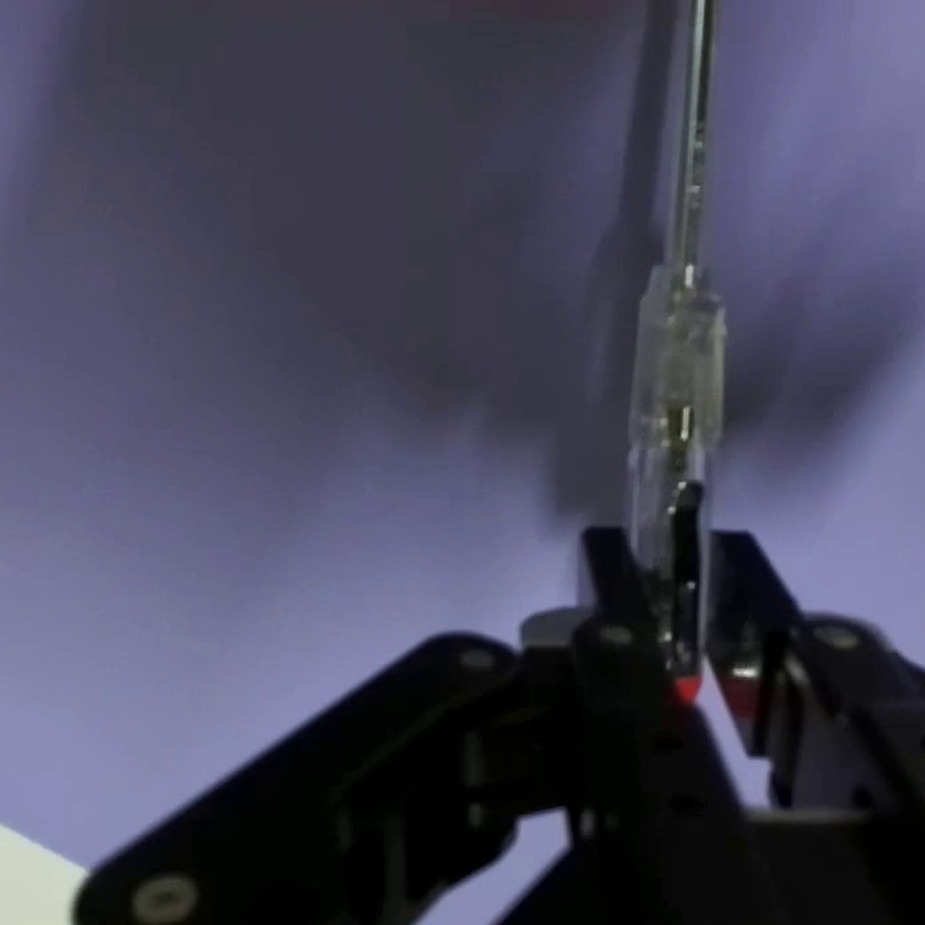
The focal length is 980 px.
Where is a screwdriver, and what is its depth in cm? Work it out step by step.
Position in the image: (679, 339)
Opposite edges: (636, 348), (723, 351)
Size in the image = sqrt((723 - 636)**2 + (351 - 348)**2) = 87 px
Real size ~ 1.5 cm
Distance from the camera = focal length * real size / size in the image = 980 * 1.5 / 87 = 16.9 cm
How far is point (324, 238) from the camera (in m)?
0.18
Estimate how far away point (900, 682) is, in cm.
11.9
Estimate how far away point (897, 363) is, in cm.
19.0
